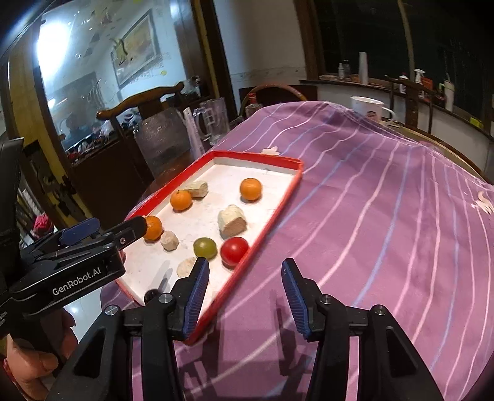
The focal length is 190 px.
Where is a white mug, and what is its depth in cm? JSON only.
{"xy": [369, 106], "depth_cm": 37.5}
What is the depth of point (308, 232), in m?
0.22
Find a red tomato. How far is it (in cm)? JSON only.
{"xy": [234, 250], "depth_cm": 18.9}
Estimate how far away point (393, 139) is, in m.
0.38
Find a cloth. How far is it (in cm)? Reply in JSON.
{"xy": [386, 216], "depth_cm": 21.0}
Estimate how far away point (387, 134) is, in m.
0.39
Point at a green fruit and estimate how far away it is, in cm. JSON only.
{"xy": [204, 246], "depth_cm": 20.7}
